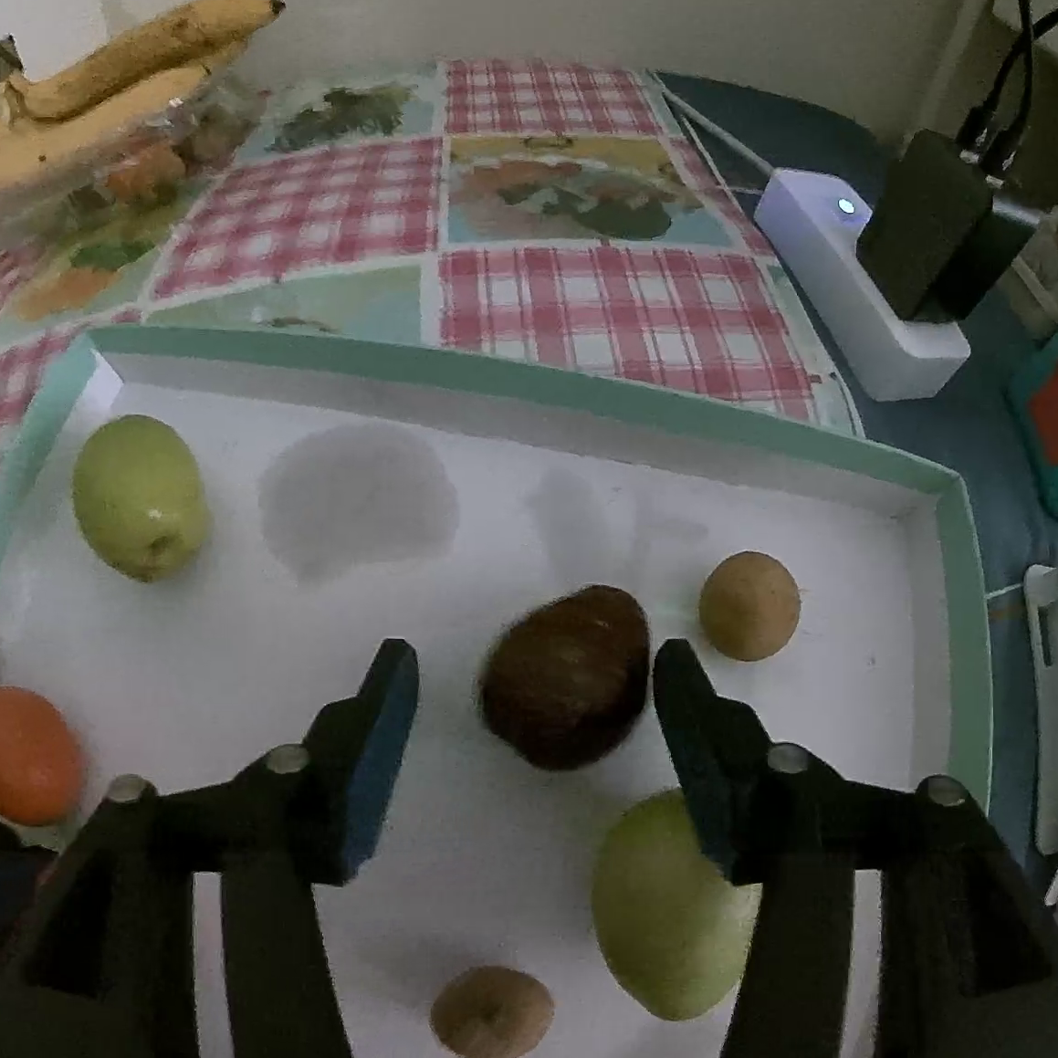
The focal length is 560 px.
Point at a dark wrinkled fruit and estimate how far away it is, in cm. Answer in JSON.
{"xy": [561, 691], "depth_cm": 10.4}
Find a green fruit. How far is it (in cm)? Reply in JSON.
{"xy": [141, 510], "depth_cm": 11.1}
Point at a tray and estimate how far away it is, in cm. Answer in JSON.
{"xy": [577, 481], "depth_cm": 15.6}
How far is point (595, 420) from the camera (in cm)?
14.9
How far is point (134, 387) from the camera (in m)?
0.16
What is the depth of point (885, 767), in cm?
12.2
